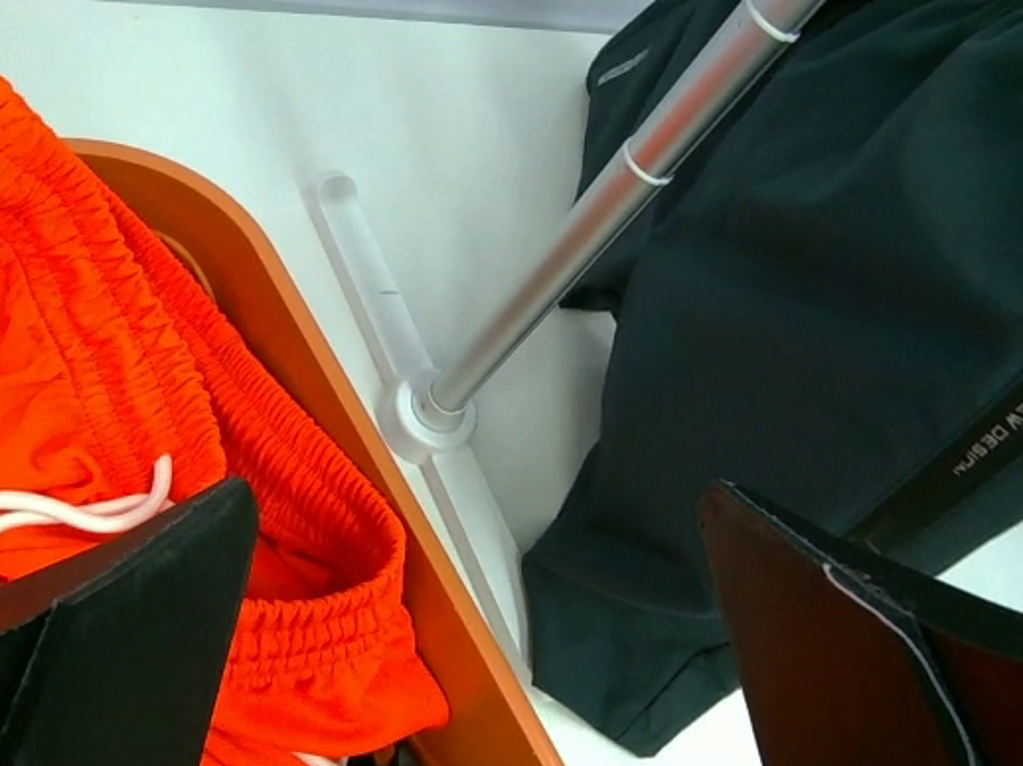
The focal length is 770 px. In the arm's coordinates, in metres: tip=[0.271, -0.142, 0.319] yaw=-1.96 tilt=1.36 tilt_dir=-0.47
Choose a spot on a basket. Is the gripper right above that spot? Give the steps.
Basket: pixel (311, 354)
Spot straight below the gripper: (335, 626)
Offset right in the picture ~ -0.019 m
Offset up in the picture ~ 0.108 m
Picture right, in the arm's axes = (cos(yaw), sin(yaw)) = (cos(-1.96), sin(-1.96)) = (-0.379, -0.925)
Picture up, in the arm's axes = (-sin(yaw), cos(yaw)) = (0.925, -0.379)
Move = offset right * picture right + offset up * picture up = -0.019 * (-0.379, -0.925) + 0.108 * (0.925, -0.379) = (0.107, -0.023) m
Goal = tip + move = (0.271, -0.142) + (0.107, -0.023) = (0.378, -0.165) m
Length of the move = sqrt(0.107**2 + (-0.023)**2) = 0.109 m
Lined up (within 0.02 m)? 0.109 >= 0.02, so no
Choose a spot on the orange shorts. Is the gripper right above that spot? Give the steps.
Orange shorts: pixel (14, 314)
Spot straight below the gripper: (335, 626)
Offset right in the picture ~ -0.129 m
Offset up in the picture ~ 0.108 m
Picture right, in the arm's axes = (cos(yaw), sin(yaw)) = (cos(-1.96), sin(-1.96)) = (-0.379, -0.925)
Picture up, in the arm's axes = (-sin(yaw), cos(yaw)) = (0.925, -0.379)
Move = offset right * picture right + offset up * picture up = -0.129 * (-0.379, -0.925) + 0.108 * (0.925, -0.379) = (0.149, 0.078) m
Goal = tip + move = (0.271, -0.142) + (0.149, 0.078) = (0.420, -0.064) m
Length of the move = sqrt(0.149**2 + 0.078**2) = 0.168 m
Lined up (within 0.02 m)? 0.168 >= 0.02, so no
